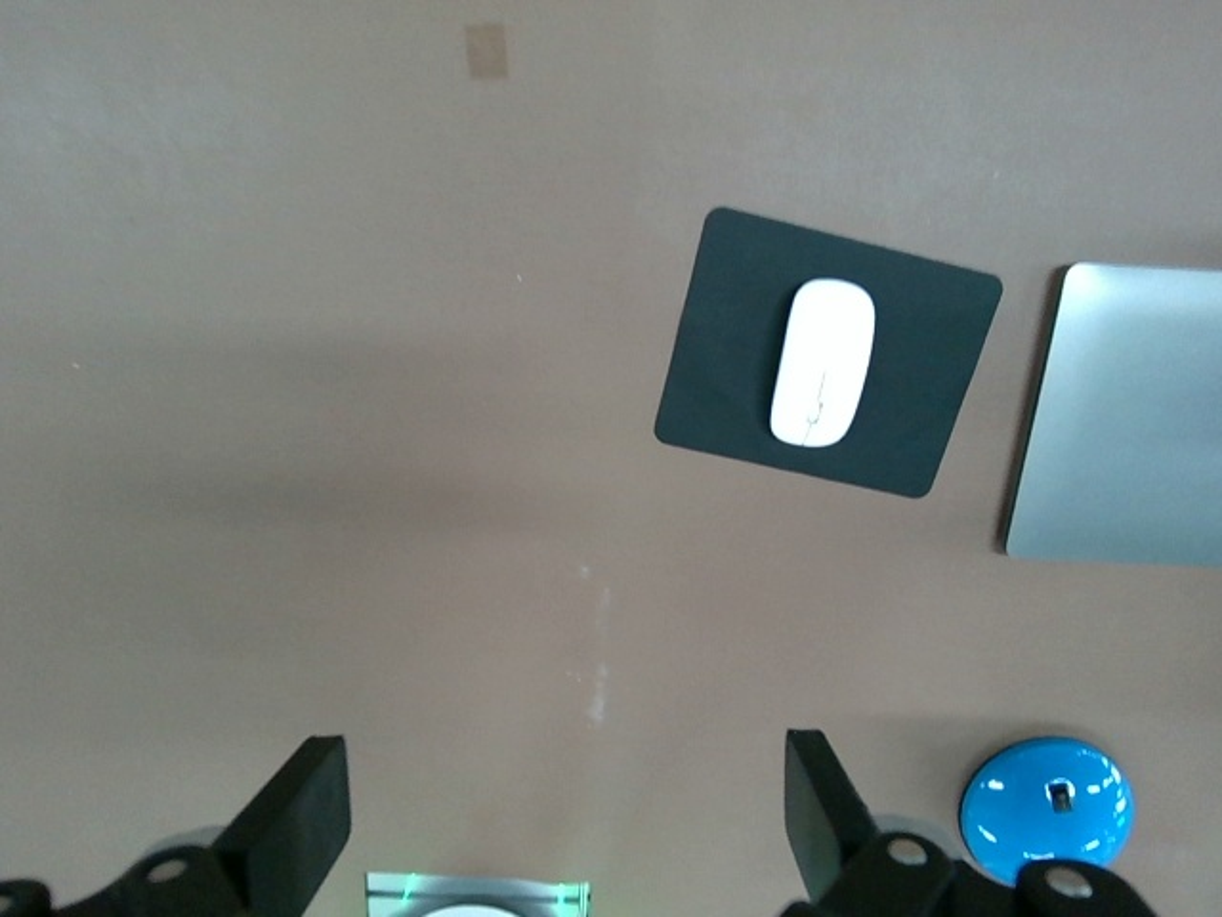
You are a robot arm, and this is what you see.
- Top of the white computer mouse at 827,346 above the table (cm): 2.1
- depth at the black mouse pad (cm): 50.2
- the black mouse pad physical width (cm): 20.8
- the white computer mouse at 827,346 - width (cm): 5.9
